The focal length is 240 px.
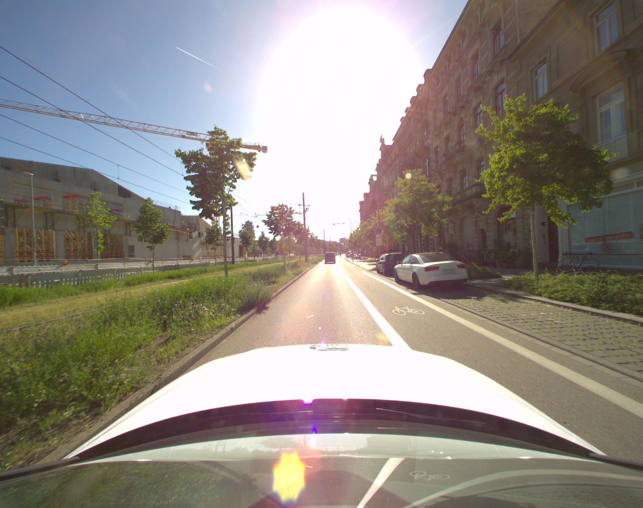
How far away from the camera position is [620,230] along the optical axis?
378 inches

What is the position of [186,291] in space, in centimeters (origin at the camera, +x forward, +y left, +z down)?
(603, 349, 97)

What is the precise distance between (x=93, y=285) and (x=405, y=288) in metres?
15.0

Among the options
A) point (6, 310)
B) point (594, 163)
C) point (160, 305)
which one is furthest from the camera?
point (6, 310)

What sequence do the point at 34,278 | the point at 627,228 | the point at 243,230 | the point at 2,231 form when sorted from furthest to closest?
the point at 243,230 → the point at 2,231 → the point at 34,278 → the point at 627,228

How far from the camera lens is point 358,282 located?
41.5ft

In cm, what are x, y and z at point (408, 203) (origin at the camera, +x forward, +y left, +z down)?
(1605, -552, -321)

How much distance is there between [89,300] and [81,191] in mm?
32644

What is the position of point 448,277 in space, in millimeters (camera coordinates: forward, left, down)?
(8921, -4550, 930)

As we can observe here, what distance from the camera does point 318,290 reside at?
10216 mm

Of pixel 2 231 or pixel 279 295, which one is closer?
pixel 279 295

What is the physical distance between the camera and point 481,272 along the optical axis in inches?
440

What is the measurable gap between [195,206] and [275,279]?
704cm

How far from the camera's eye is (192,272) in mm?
19961

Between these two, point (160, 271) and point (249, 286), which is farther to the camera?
point (160, 271)

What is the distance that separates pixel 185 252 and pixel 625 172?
5604 centimetres

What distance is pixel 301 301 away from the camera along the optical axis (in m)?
7.81

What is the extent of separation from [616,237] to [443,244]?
11857mm

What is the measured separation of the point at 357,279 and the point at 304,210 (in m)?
20.3

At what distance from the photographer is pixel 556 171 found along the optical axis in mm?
6650

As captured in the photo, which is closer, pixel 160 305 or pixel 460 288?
pixel 160 305

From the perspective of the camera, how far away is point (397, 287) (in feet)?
34.7

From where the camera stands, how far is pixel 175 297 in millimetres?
6018
